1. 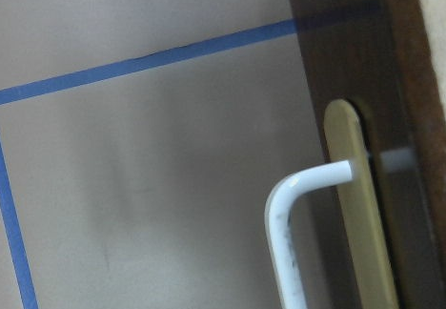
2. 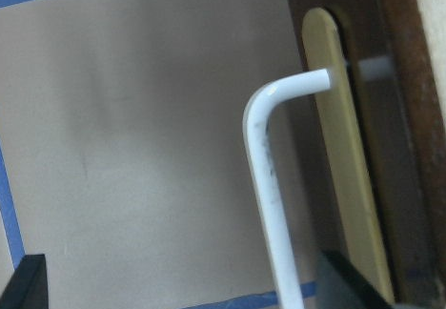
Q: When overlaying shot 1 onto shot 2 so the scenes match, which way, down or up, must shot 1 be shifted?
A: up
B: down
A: A
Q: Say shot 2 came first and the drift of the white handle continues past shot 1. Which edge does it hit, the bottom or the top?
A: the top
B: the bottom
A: B
